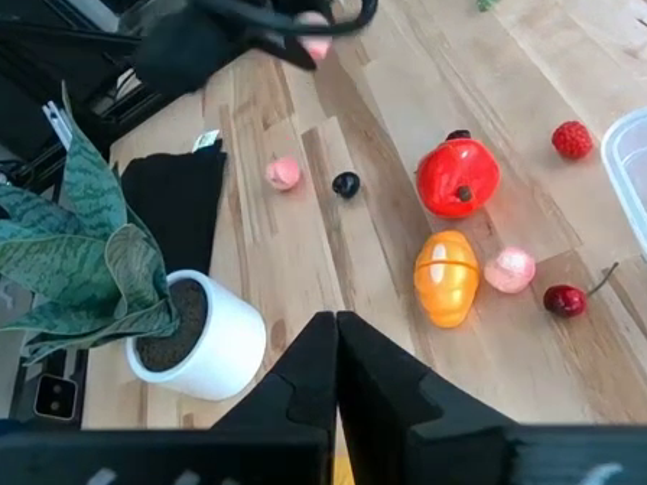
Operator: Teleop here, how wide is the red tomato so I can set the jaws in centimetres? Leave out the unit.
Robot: 5.8
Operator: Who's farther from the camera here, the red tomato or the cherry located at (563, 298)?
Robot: red tomato
